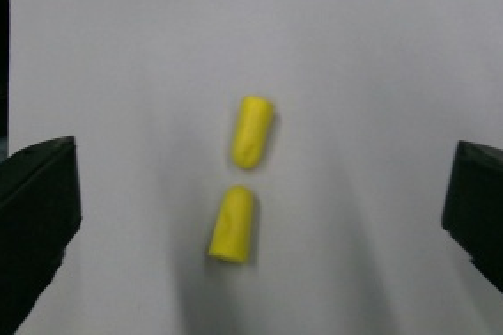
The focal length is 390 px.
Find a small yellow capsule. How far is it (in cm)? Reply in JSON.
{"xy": [255, 110], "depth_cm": 13.7}
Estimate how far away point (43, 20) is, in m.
0.175
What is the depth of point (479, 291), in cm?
12.0
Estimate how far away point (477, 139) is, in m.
0.137
